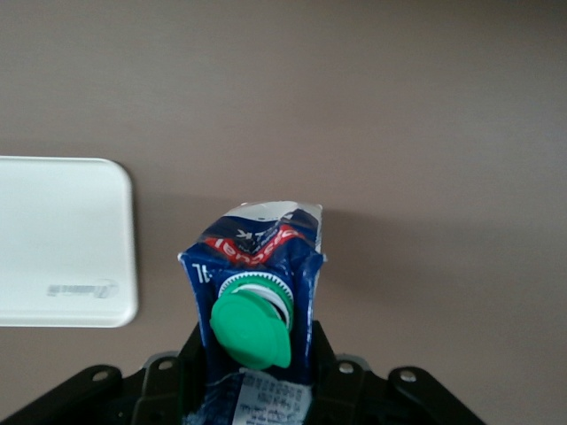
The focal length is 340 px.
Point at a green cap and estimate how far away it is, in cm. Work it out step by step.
Position in the image: (246, 325)
Edge pixels: (224, 292), (273, 365)
Span in the image = √((273 - 224)² + (365 - 292)²) = 88 px
Real span ≈ 3.2 cm
Depth = focal length × real span / span in the image = 340 × 3.2 / 88 = 12.4 cm
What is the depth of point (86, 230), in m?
0.430
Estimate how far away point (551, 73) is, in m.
0.413
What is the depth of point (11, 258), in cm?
43.6
